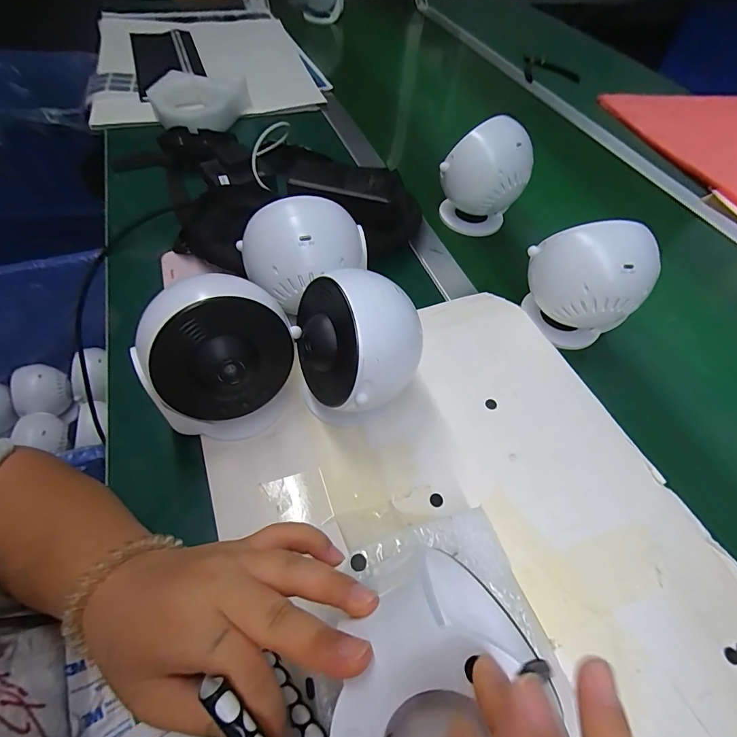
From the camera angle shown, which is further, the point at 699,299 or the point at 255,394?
the point at 699,299

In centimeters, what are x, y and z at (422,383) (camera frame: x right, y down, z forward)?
(5.0, 1.4, 36.7)

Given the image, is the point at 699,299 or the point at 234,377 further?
the point at 699,299

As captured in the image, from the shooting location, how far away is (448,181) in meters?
0.49

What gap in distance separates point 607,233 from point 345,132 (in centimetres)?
56.5

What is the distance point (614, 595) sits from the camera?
0.28 m

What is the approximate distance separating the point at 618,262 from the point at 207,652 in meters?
0.38

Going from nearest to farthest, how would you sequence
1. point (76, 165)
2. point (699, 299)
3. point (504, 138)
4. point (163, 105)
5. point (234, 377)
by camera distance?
point (234, 377), point (504, 138), point (163, 105), point (699, 299), point (76, 165)

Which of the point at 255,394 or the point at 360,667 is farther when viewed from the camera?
the point at 255,394

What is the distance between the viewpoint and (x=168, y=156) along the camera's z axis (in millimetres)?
578

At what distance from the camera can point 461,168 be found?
46.6 centimetres

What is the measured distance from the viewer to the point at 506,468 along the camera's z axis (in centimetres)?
33.2

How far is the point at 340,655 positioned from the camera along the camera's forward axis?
5.90 inches

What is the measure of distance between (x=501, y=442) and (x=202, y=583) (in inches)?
10.06

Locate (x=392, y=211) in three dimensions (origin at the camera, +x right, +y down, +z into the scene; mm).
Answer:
(28, -184, 468)

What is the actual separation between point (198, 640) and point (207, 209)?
45.2 cm

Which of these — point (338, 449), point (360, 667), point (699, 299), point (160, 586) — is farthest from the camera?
point (699, 299)

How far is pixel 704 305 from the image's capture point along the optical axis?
101.4 centimetres

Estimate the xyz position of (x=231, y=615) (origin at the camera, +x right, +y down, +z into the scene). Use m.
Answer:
(-0.058, 0.104, 0.166)

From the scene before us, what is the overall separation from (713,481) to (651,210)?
722 millimetres

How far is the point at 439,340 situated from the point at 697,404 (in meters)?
1.04

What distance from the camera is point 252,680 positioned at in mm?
157

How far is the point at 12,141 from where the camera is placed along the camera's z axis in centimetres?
111.4
